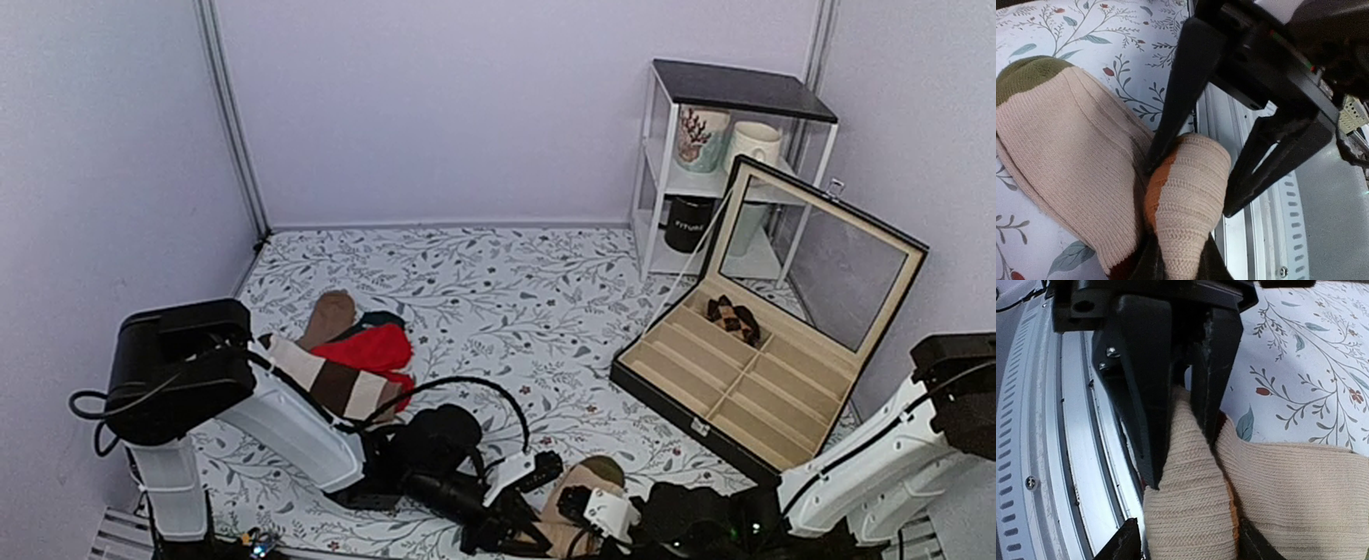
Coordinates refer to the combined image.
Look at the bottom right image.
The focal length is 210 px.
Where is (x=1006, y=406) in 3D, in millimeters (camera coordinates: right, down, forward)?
(-176, -14, 156)

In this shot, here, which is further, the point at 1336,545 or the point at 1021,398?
the point at 1021,398

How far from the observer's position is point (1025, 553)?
9.5cm

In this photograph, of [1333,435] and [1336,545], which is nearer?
[1336,545]

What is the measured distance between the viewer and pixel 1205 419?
0.086 meters

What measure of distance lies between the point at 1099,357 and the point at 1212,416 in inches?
2.48

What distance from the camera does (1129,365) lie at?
66 millimetres

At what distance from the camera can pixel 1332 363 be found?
0.152 metres

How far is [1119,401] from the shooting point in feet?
0.331

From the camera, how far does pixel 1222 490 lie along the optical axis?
3.04 inches

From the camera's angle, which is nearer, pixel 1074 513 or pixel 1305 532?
pixel 1305 532

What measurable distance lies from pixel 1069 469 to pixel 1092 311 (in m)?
0.105

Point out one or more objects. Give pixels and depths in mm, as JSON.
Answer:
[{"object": "socks", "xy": [1293, 477], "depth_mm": 104}]

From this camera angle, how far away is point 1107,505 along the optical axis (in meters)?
0.113

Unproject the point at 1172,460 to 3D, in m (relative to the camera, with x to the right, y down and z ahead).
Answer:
(-0.004, 0.016, 0.080)

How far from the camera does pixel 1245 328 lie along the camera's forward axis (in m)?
0.176

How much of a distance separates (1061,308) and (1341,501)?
6.65 inches

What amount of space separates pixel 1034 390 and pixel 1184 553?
7.31 inches
